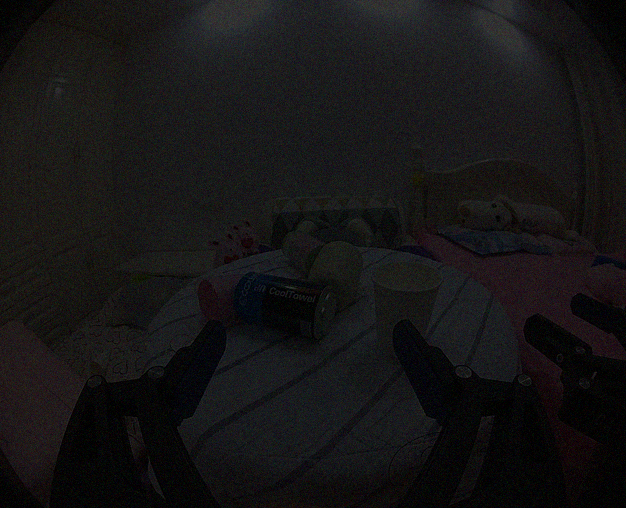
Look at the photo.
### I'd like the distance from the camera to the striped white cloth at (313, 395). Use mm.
182 mm

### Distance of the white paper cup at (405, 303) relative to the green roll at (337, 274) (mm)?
124 mm

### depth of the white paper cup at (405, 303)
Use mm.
193 mm

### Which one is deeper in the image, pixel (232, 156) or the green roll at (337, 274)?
pixel (232, 156)

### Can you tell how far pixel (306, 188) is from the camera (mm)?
1329 mm

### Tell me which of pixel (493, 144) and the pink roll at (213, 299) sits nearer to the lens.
the pink roll at (213, 299)

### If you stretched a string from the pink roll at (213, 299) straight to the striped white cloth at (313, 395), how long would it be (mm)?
161 mm

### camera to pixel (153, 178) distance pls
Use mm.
1408 mm

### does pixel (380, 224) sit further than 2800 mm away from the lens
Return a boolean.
false

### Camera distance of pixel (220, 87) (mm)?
1165 mm

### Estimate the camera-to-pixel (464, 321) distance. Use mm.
258 mm

